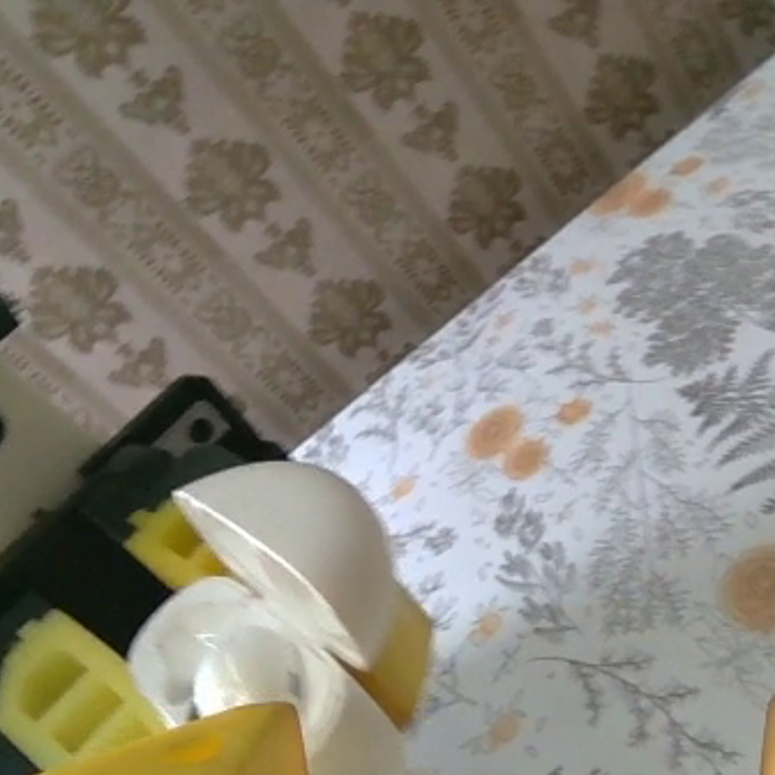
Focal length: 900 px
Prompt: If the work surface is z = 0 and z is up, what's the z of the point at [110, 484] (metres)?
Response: 0.244m.

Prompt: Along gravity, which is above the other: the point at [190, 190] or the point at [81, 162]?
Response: The point at [81, 162].

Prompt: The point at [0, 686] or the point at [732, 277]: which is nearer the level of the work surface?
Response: The point at [732, 277].

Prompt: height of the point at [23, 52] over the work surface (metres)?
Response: 0.296m.

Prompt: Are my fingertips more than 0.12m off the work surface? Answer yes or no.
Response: Yes.

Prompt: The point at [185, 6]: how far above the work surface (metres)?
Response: 0.260m.

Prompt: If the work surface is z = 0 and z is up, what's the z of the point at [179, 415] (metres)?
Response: 0.235m.

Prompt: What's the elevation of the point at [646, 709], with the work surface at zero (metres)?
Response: 0.000m.

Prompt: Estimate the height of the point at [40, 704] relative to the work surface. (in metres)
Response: 0.240m.

